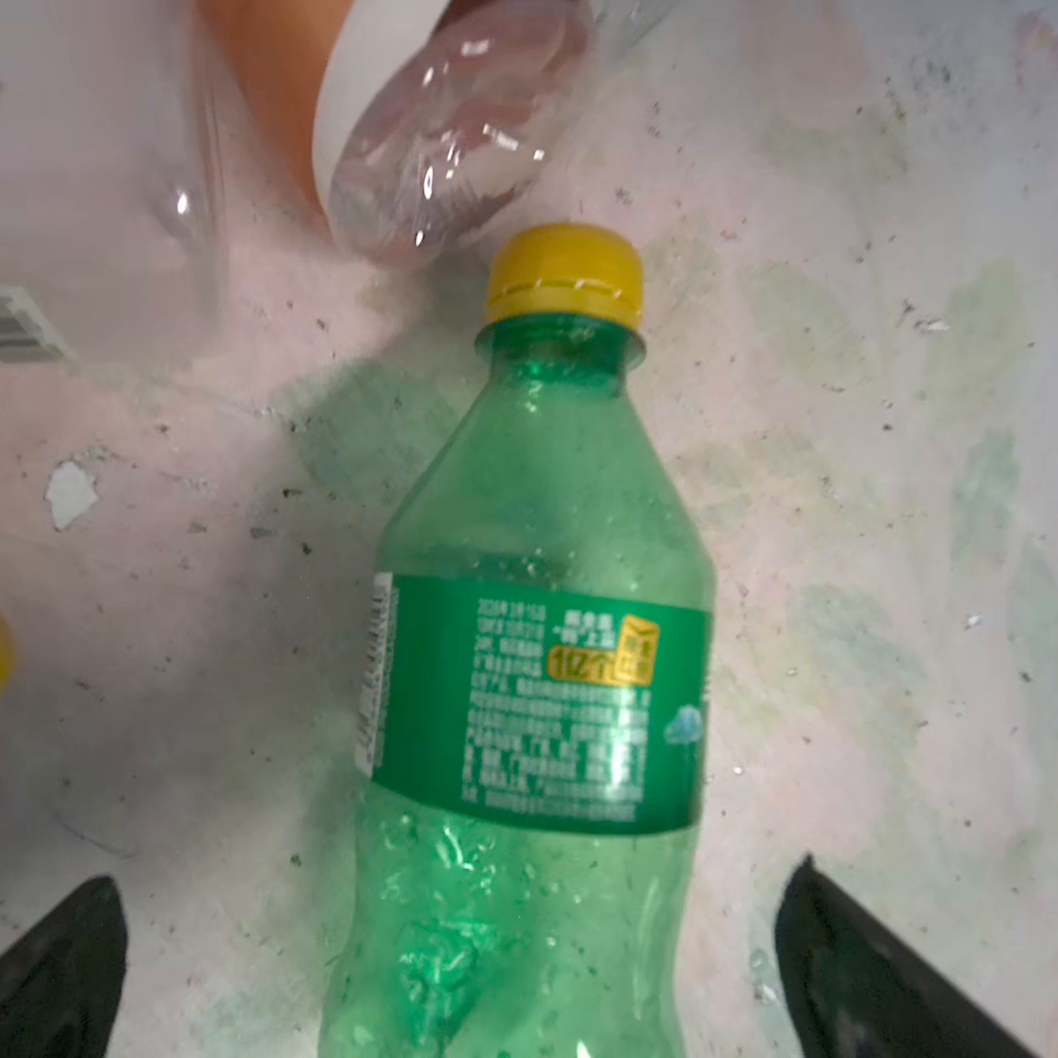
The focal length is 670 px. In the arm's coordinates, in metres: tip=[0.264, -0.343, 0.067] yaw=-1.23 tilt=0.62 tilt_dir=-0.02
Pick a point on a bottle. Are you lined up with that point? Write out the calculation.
Bottle: at (529, 756)
Where the gripper would land if it went straight down: (438, 898)
Error right in the image ≈ 0.011 m
Error up in the image ≈ 0.019 m
Image right, in the arm's axes = (cos(yaw), sin(yaw)) = (cos(-1.23), sin(-1.23)) = (0.334, -0.942)
Image up, in the arm's axes = (-sin(yaw), cos(yaw)) = (0.942, 0.334)
Move = error right × image right + error up × image up = 0.011 × (0.334, -0.942) + 0.019 × (0.942, 0.334) = (0.022, -0.004) m
Goal = tip + move = (0.264, -0.343) + (0.022, -0.004) = (0.286, -0.347) m
Distance to move = √(0.022² + (-0.004)²) = 0.022 m
Lined up (within 0.02 m)? 0.022 ≥ 0.02, so no
